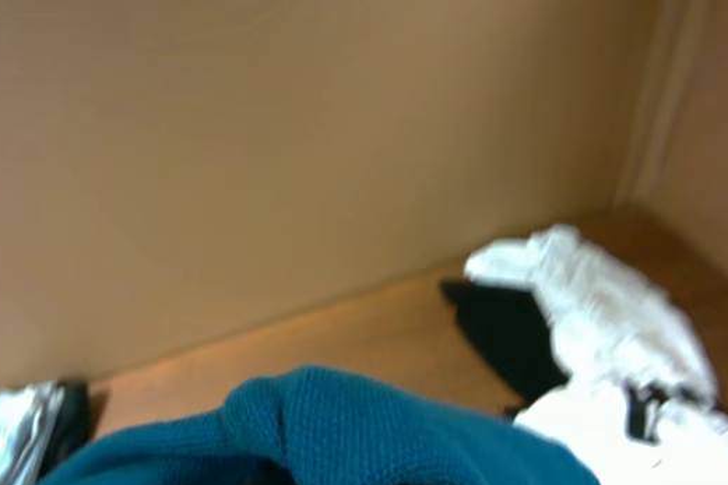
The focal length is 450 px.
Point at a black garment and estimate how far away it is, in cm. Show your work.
Location: (502, 323)
Endpoints: (482, 286), (541, 395)
Size in pixels = sqrt((541 - 482)**2 + (395 - 286)**2) = 124 px
Actual size ~ 19.2 cm
Depth = focal length * actual size / size in pixels = 450 * 19.2 / 124 = 69.7 cm
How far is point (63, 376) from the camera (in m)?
0.856
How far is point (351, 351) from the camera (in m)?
0.763
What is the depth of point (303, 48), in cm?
52.9
